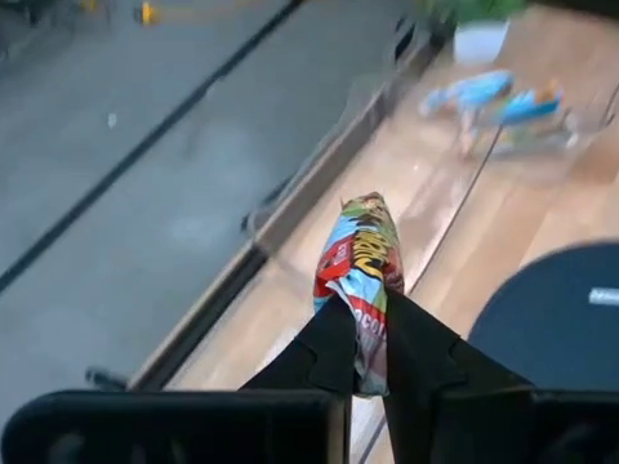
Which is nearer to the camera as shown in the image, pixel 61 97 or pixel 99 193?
pixel 99 193

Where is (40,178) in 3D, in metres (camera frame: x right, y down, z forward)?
(-1.267, -0.252, 1.993)

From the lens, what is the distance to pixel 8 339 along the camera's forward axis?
1544 millimetres

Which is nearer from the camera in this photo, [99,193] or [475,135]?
[475,135]

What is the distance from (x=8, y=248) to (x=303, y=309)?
1.836 metres

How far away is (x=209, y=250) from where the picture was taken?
161.2cm

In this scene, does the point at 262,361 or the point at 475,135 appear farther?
the point at 475,135

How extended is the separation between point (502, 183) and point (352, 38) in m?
1.856

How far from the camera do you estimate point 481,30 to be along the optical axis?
1.822 ft

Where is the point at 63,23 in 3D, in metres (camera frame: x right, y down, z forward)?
(-1.591, -1.349, 2.741)

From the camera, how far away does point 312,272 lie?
487 millimetres

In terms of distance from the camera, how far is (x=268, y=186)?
1722 millimetres

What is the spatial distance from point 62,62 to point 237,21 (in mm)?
1077

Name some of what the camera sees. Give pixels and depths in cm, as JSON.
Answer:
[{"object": "red-orange multicolour granola bar", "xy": [360, 272], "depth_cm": 10.1}]

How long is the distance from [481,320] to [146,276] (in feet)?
4.669

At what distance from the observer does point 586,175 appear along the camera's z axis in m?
0.488

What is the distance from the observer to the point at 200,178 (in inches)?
71.40

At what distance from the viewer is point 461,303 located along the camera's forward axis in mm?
437
